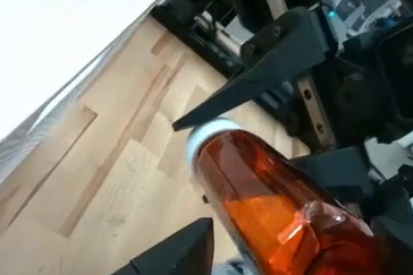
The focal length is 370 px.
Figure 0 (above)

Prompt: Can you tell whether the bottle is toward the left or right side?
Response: Right.

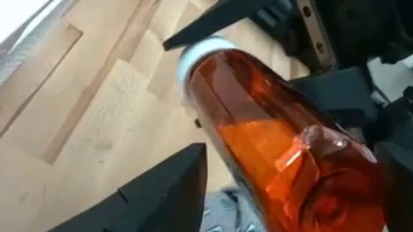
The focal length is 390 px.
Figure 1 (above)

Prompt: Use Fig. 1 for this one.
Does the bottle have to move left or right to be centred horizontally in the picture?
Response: Left.

